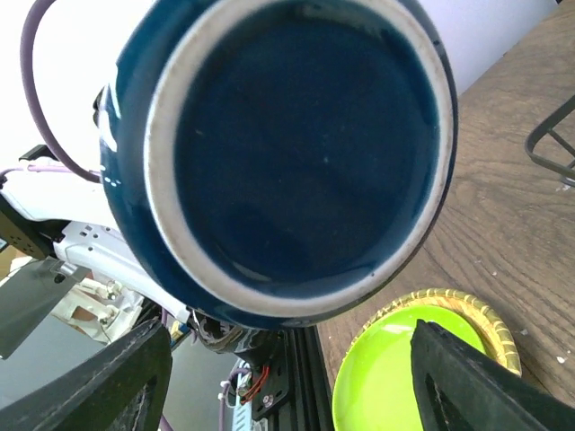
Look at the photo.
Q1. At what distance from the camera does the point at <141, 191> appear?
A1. ~2.3 inches

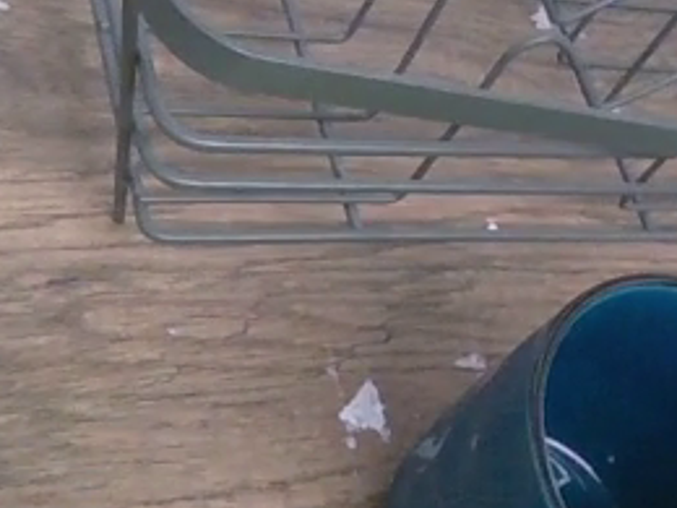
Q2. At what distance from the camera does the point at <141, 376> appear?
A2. ~10.7 inches

